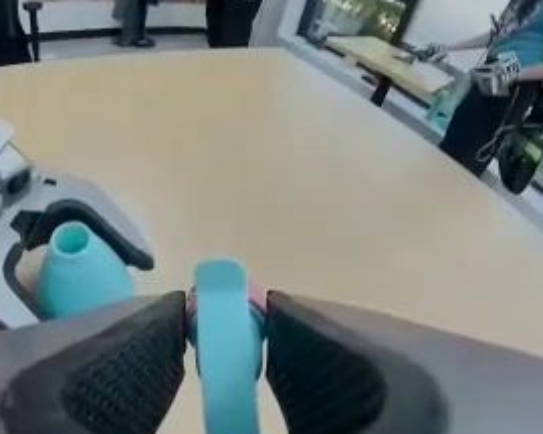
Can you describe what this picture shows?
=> A gripper with dark, textured fingers holds a teal object over a light wooden table, with another teal object with an open top at the left and a person partly visible in the background.
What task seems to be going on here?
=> Something is being picked up or handled with a gripper at a table.
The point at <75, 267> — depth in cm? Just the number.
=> 18.9
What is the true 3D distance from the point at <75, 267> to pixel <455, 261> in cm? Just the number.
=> 53.0
